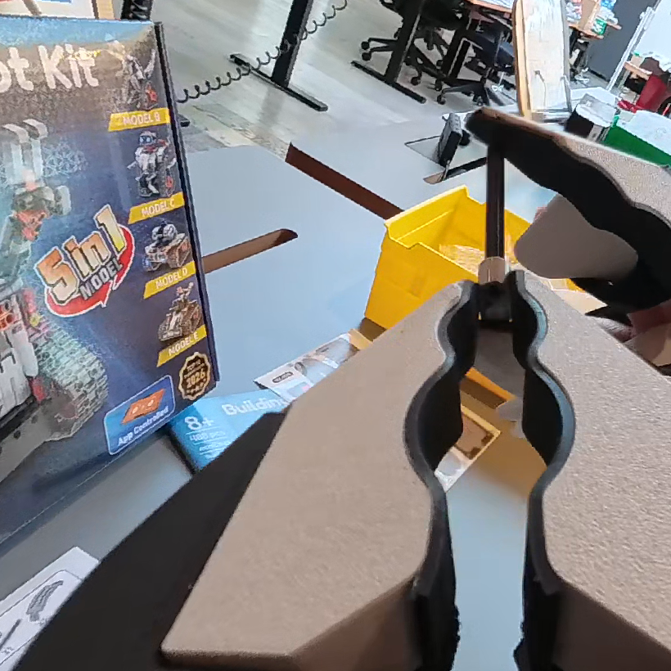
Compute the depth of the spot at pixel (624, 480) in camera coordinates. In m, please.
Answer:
0.076
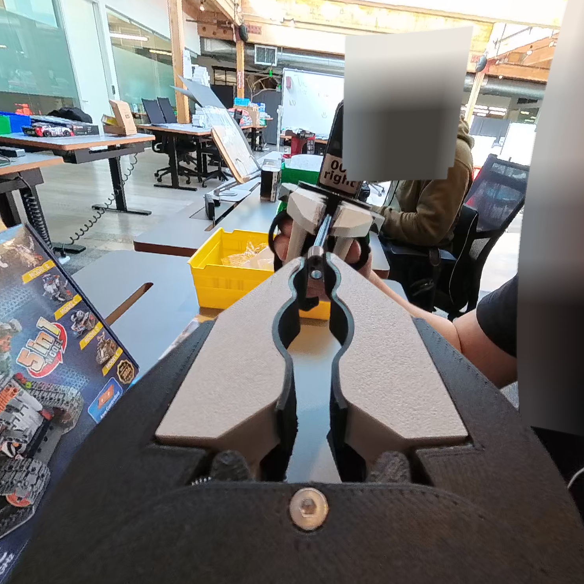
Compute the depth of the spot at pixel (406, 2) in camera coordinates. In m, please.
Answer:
4.581
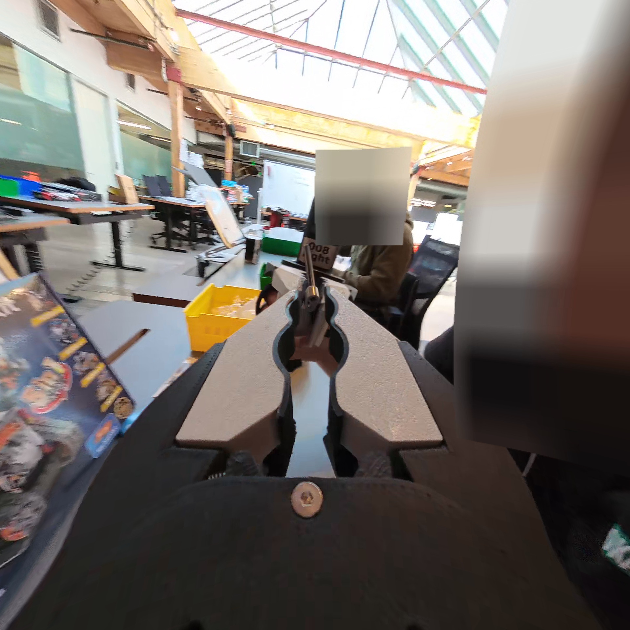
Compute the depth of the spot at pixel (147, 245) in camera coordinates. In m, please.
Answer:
4.299
